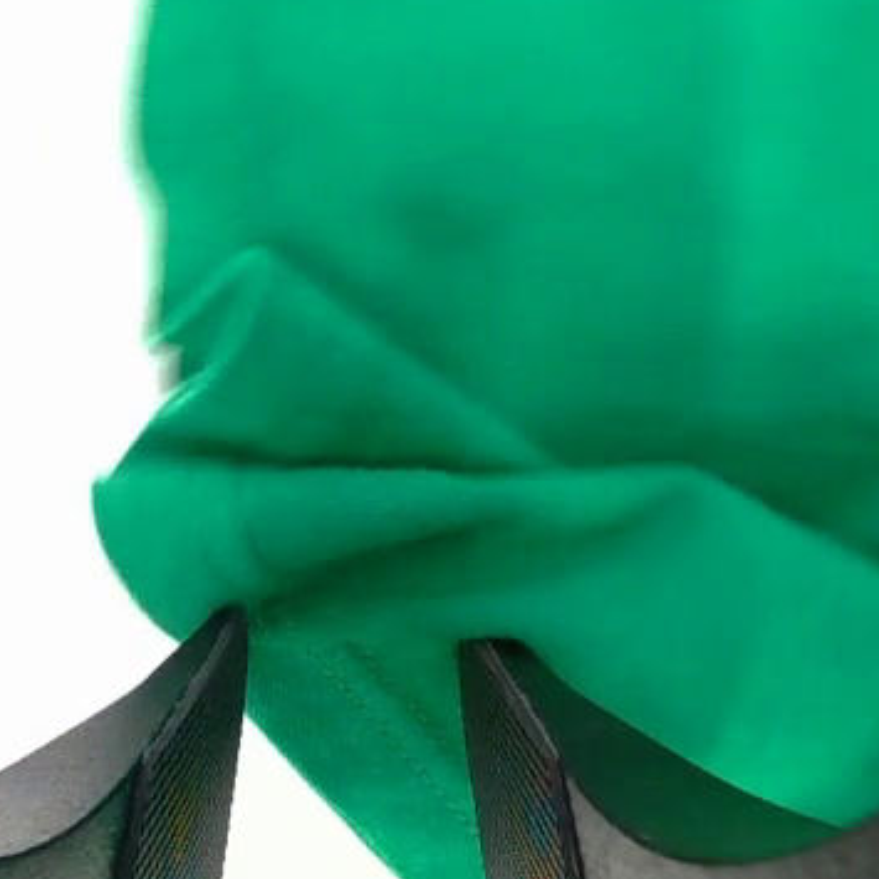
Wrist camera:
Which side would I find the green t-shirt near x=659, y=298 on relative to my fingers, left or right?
right

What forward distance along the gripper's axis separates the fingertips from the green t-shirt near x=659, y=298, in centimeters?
2.5

